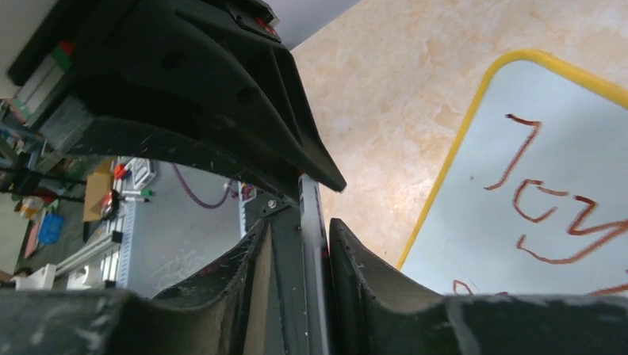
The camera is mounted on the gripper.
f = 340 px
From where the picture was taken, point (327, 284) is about 4.4 inches away.
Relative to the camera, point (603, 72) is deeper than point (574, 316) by 13.3 inches.
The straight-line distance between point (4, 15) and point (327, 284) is 4.6 inches.
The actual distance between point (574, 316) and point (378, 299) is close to 1.4 inches.
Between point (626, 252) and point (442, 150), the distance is 11.2 inches.
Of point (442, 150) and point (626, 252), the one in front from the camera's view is point (626, 252).
